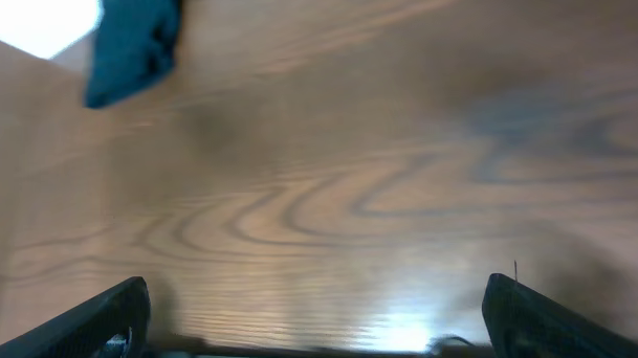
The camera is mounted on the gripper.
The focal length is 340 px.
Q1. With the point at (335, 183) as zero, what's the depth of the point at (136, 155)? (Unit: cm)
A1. approx. 21.4 centimeters

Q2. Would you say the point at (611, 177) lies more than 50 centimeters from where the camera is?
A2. no

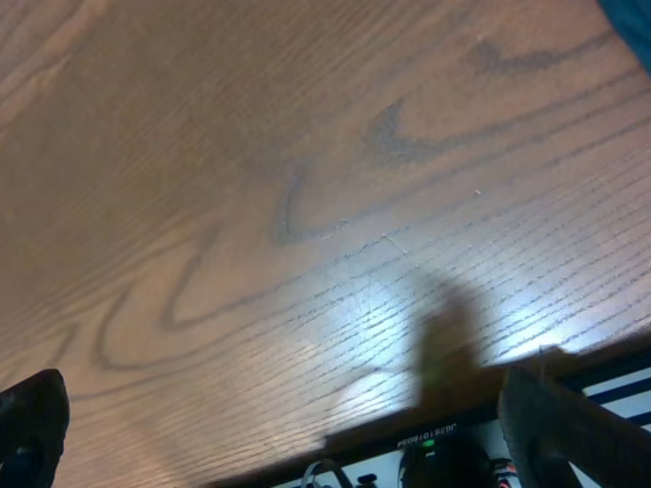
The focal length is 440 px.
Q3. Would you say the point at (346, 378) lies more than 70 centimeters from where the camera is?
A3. no

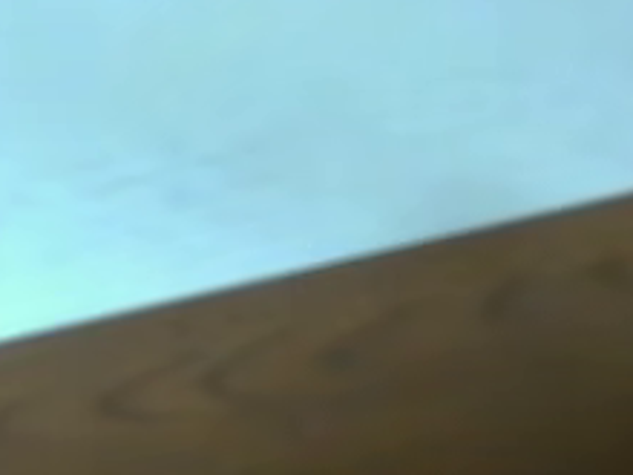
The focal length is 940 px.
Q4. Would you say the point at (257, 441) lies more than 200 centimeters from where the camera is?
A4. no

